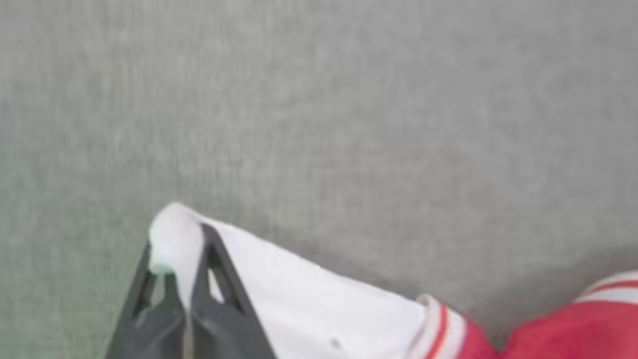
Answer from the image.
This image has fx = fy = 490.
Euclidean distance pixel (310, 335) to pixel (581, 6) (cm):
15.9
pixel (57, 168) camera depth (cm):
14.1
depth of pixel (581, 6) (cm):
20.8
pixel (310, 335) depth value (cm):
15.2
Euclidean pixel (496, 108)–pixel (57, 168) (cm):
15.2
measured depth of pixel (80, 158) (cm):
14.4
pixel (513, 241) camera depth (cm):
19.1
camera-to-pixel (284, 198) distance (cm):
16.5
